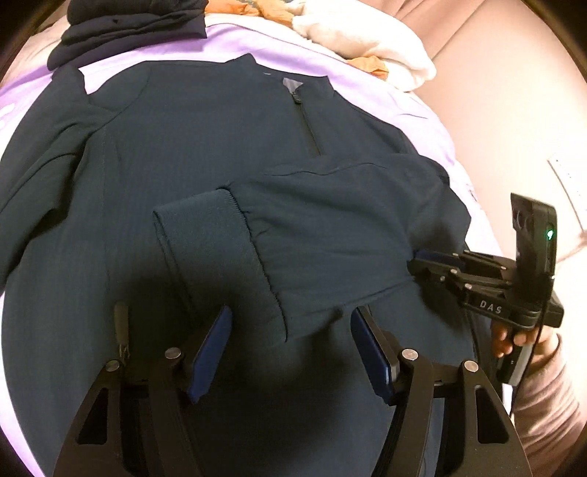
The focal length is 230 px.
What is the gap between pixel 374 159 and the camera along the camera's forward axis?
23.5 cm

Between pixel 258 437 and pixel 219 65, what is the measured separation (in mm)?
411

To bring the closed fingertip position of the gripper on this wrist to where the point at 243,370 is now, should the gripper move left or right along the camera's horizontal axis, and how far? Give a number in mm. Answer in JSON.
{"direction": "left", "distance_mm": 27}

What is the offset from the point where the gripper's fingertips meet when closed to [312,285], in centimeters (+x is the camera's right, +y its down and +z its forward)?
(1.3, -1.3, 1.3)

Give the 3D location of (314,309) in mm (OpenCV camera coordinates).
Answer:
(14, 37, 140)

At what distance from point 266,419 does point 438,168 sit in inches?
17.07

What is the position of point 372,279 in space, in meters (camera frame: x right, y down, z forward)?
(0.063, 0.022, 0.169)

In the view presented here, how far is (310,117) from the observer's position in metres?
0.264

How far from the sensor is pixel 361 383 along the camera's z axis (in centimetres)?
13.0

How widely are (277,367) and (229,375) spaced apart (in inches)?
1.10

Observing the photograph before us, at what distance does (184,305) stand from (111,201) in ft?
0.276

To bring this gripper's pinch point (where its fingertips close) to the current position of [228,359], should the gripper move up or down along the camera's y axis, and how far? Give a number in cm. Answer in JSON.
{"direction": "down", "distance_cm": 2.4}

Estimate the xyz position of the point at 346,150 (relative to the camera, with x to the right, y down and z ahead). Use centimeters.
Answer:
(6.6, -12.3, 25.0)

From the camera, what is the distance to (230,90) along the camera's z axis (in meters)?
0.216

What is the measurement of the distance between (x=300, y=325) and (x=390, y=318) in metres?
0.081

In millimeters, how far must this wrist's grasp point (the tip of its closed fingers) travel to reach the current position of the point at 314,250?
43

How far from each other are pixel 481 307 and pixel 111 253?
26.3 cm

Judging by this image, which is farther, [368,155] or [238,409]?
[368,155]

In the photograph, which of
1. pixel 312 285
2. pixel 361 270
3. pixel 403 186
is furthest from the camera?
pixel 403 186

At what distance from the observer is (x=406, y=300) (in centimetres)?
18.0

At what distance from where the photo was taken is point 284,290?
0.134 metres

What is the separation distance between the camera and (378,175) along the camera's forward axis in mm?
213

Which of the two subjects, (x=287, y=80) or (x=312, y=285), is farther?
(x=287, y=80)

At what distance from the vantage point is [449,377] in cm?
5.8

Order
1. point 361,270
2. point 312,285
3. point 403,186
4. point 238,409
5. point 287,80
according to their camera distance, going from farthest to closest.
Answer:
point 287,80, point 403,186, point 361,270, point 312,285, point 238,409

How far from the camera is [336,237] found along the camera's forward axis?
16.1cm

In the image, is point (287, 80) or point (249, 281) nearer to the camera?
point (249, 281)
